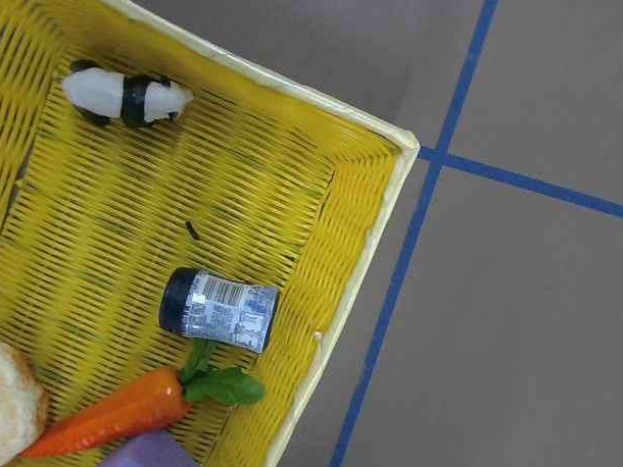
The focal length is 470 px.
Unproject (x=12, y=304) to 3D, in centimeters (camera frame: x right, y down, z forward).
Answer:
(-23.0, 5.5, 36.1)

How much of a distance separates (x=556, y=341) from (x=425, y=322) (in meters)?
0.12

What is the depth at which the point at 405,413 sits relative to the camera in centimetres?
41.1

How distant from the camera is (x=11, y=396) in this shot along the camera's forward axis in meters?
0.33

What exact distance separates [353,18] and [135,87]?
168mm

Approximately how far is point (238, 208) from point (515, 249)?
231 mm

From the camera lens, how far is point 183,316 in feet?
1.07

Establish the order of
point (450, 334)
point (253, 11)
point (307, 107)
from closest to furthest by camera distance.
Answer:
point (307, 107)
point (253, 11)
point (450, 334)

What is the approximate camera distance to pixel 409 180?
0.38m

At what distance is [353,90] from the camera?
0.36 m

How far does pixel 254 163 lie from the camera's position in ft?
1.17

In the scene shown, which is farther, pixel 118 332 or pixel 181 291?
pixel 118 332

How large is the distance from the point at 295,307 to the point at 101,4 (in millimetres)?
237

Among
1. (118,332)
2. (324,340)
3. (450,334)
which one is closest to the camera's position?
(324,340)

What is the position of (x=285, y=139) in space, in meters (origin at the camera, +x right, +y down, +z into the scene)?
(-0.020, -0.071, 0.355)

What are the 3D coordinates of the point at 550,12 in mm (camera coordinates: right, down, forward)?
(186, -172, 364)

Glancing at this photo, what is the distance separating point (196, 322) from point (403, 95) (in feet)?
0.76

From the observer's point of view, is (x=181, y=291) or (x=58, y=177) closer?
(x=181, y=291)

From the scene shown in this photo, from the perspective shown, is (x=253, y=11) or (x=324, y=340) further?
(x=253, y=11)

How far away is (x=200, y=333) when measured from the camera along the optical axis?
33.3 centimetres

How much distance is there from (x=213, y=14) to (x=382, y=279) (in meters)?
0.24

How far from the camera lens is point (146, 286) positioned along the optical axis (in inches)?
14.52

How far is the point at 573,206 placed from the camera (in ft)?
1.29
